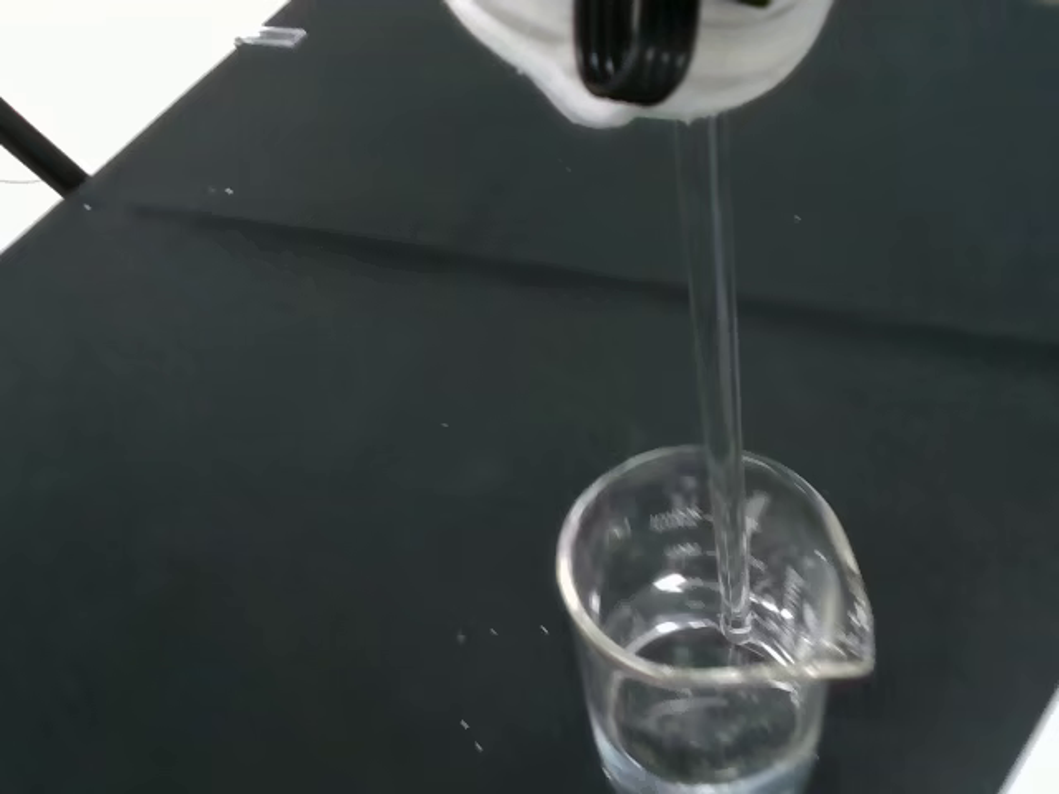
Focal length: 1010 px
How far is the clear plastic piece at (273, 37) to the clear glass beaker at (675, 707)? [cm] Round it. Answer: 56 centimeters
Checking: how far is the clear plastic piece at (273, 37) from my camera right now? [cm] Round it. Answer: 66 centimeters
